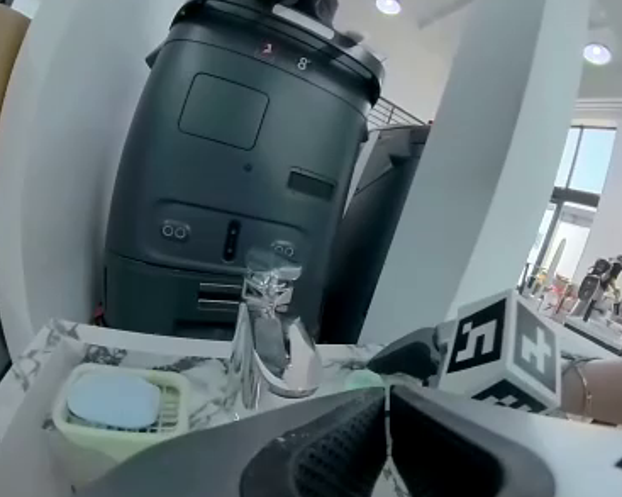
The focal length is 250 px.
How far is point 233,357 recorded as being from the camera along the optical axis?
0.230 m

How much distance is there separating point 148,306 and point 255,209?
315mm

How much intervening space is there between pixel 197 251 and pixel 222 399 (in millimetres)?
365

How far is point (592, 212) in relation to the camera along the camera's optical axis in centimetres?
306.8

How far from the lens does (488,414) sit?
0.057 metres

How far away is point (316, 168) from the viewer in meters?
0.580

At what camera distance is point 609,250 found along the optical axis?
8.483 feet

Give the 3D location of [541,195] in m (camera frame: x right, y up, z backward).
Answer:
(0.443, 0.117, -0.367)

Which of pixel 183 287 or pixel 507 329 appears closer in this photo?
pixel 507 329

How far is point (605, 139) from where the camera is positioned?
9.223 ft

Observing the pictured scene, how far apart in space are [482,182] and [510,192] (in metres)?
0.055

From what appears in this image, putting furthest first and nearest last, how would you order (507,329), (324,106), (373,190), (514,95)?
(373,190), (324,106), (514,95), (507,329)

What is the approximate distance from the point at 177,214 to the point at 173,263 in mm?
101

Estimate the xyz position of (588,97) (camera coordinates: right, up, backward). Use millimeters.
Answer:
(5258, 3334, -2785)

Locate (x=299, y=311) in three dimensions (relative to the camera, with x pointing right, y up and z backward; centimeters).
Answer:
(-3.5, -16.4, -67.3)

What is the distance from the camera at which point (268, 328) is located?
0.210 metres

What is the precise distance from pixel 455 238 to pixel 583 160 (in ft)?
21.078

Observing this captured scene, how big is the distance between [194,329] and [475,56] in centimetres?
88.4

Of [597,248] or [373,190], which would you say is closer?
[373,190]

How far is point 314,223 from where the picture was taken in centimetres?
61.8

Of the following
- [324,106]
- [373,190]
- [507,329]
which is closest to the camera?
[507,329]

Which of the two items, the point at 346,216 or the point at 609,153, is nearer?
the point at 346,216

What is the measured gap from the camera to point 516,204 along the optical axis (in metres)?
0.352
